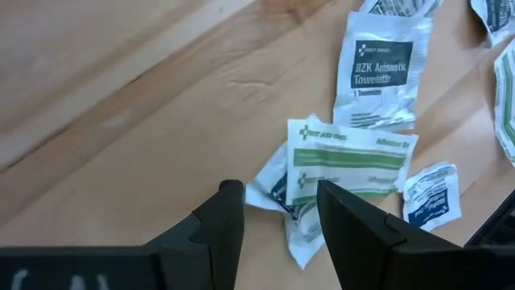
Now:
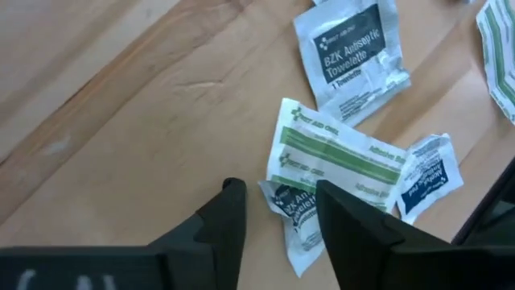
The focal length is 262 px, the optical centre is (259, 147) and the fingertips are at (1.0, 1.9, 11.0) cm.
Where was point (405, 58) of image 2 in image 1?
[420, 97]
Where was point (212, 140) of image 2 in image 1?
[249, 139]
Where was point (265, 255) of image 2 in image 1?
[265, 248]
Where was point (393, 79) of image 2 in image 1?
[402, 115]
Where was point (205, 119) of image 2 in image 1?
[247, 118]
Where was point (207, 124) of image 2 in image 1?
[247, 123]
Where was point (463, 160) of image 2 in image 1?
[464, 193]
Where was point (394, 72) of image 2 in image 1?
[404, 110]
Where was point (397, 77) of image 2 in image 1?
[406, 116]
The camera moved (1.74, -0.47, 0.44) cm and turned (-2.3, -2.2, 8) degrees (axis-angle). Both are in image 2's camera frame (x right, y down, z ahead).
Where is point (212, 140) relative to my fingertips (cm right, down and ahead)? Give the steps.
Same point in image 1: (249, 139)
Lens distortion: small
Without the rotation = (249, 139) rotated by (2.3, 2.2, -8) degrees = (257, 129)
Shift in x = 257 − 212 = 45 px
Pixels from centre = 257 − 259 = -2 px
Depth = (focal length × move right − pixels from centre × move ahead) ÷ shift = (262 × 1.74 − (-2) × 0.44) ÷ 45 = (455.88 − (-0.88)) ÷ 45 = 456.76 ÷ 45 = 10.2 cm
Right of the camera = (x − centre x) × depth ÷ focal length = (212 − 259) × 10.2 ÷ 262 = -1.8 cm
Down from the camera = (y − centre y) × depth ÷ focal length = (140 − 147) × 10.2 ÷ 262 = -0.3 cm
Offset = (right, down, depth) − fingertips = (-1.8, -0.3, 10.2) − (1.0, 1.9, 11.0) = (-2.8, -2.2, -0.8) cm
Between the fingers? no
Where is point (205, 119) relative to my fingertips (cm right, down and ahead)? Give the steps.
Same point in image 1: (247, 118)
Lens distortion: small
Without the rotation = (247, 118) rotated by (2.3, 2.2, -8) degrees = (252, 109)
Shift in x = 252 − 205 = 47 px
Pixels from centre = 252 − 259 = -7 px
Depth = (focal length × move right − pixels from centre × move ahead) ÷ shift = (262 × 1.74 − (-7) × 0.44) ÷ 47 = (455.88 − (-3.08)) ÷ 47 = 458.96 ÷ 47 = 9.8 cm
Right of the camera = (x − centre x) × depth ÷ focal length = (205 − 259) × 9.8 ÷ 262 = -2.0 cm
Down from the camera = (y − centre y) × depth ÷ focal length = (119 − 147) × 9.8 ÷ 262 = -1.0 cm
Offset = (right, down, depth) − fingertips = (-2.0, -1.0, 9.8) − (1.0, 1.9, 11.0) = (-3.0, -2.9, -1.2) cm
Between the fingers? no
